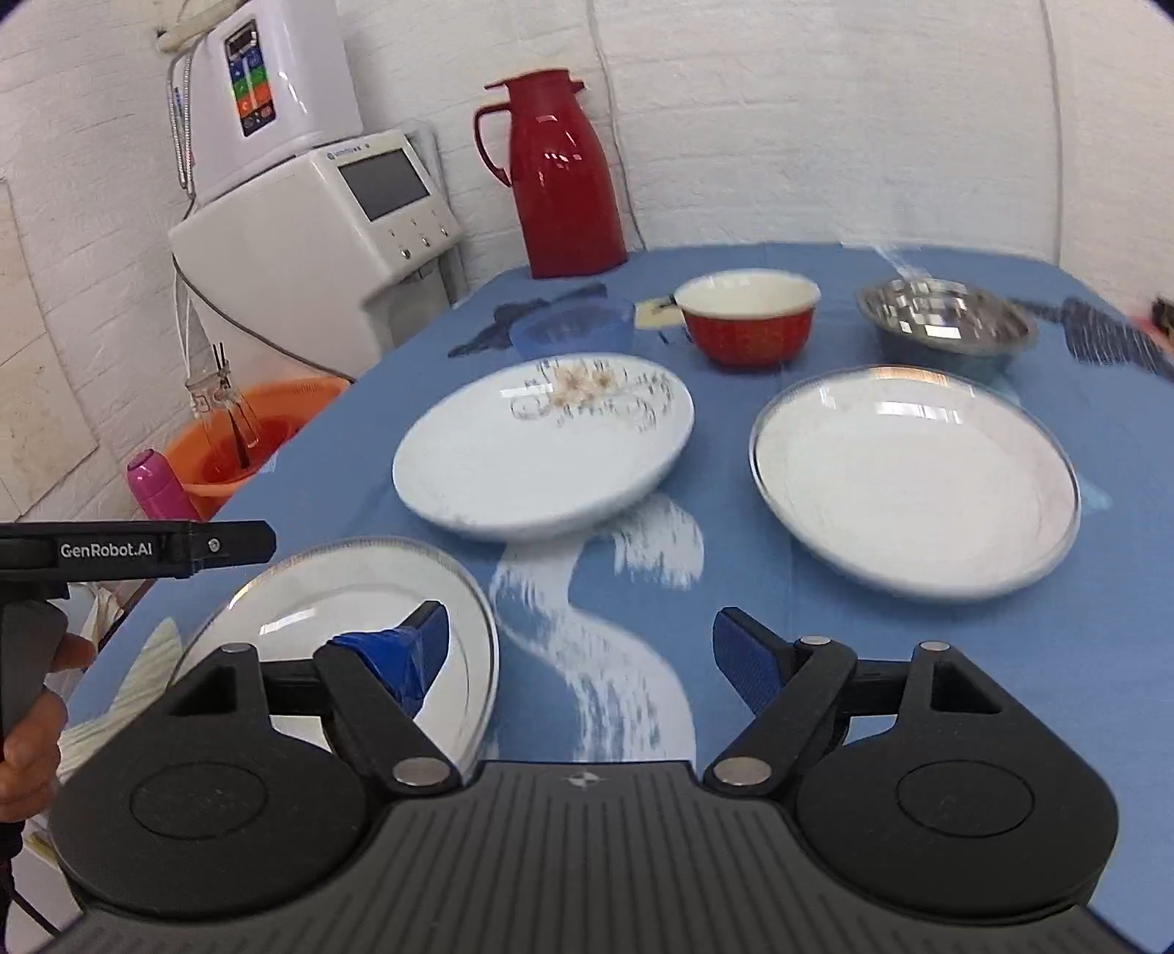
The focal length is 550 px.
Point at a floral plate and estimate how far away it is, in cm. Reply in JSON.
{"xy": [543, 439], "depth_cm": 36.1}
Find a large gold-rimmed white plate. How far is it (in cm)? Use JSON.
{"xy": [352, 595], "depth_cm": 25.3}
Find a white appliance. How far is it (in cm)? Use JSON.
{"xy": [316, 227], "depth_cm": 62.0}
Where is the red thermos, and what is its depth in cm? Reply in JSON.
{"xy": [557, 172], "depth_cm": 63.4}
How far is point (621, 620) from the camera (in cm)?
23.5
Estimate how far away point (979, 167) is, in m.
0.532
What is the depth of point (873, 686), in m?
0.081
